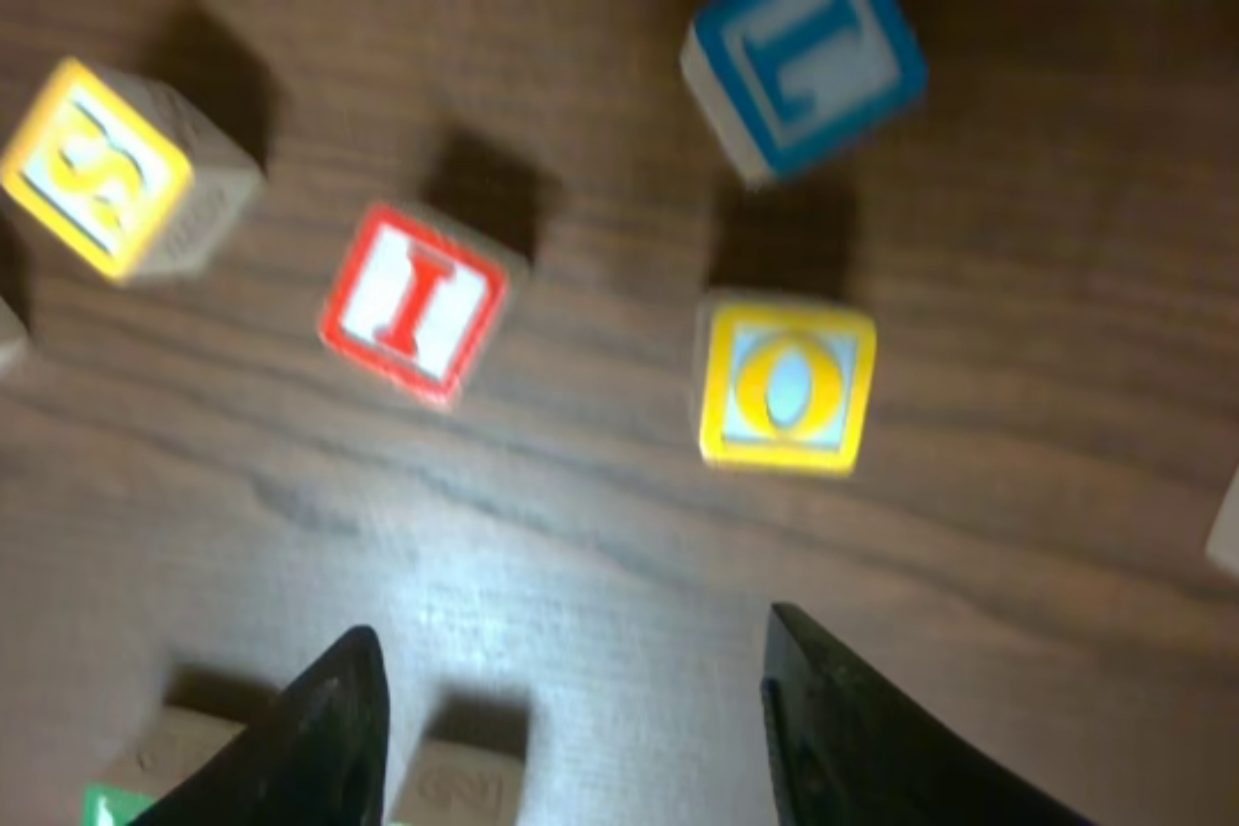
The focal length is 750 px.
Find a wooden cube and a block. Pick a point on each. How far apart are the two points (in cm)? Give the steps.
Wooden cube: pixel (462, 781), depth ≈ 18.9 cm
Block: pixel (120, 168), depth ≈ 14.0 cm
Difference in the image plane ≈ 15.2 cm
Depth difference = 18.9 − 14.0 = 4.9 cm
Straight-line distance = √(difference in the image plane² + depth difference²) = √(15.2² + 4.9²) = 16.0 cm
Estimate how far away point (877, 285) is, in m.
0.162
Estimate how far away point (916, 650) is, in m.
0.182
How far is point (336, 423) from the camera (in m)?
0.182
